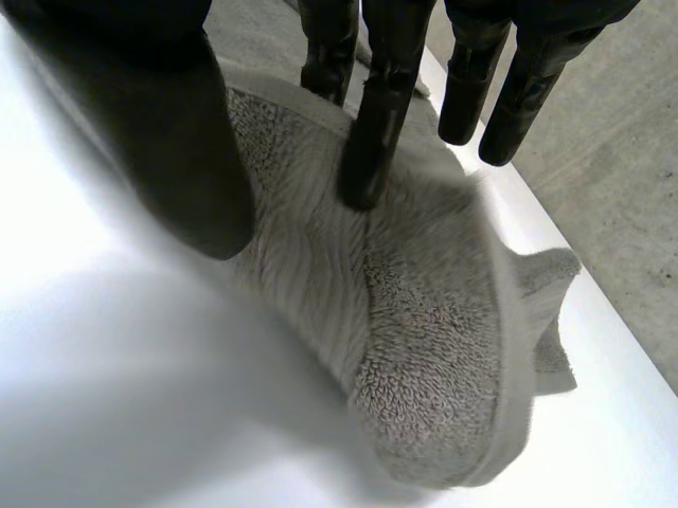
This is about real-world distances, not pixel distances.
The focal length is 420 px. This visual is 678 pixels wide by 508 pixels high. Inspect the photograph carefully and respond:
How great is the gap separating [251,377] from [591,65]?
674mm

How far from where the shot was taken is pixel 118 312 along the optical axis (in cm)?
25.0

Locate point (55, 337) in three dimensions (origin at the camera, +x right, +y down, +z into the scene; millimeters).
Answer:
(-155, 48, 229)

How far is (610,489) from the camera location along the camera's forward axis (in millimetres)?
384

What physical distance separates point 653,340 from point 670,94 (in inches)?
13.02

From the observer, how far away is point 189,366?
0.835ft

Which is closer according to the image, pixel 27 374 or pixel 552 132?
pixel 27 374

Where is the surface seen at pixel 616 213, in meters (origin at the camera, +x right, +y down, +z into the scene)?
(0.402, -0.054, 0.593)

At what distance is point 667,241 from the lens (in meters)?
0.55

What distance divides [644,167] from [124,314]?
658 millimetres

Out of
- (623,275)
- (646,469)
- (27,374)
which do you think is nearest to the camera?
(27,374)

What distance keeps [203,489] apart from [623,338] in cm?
55.3

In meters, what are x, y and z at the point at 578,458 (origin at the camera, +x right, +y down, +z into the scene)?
(0.228, 0.195, 0.386)

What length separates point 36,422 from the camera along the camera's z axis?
206 mm

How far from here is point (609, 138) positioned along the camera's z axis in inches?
23.75

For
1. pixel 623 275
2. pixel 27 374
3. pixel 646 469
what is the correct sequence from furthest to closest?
pixel 623 275
pixel 646 469
pixel 27 374

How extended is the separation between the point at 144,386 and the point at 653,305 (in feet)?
2.05

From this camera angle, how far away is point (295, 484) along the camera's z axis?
251 millimetres

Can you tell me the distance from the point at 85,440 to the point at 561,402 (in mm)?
414

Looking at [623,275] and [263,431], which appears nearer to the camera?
[263,431]

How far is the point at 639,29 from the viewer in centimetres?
58.4

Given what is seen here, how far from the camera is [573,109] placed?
641mm
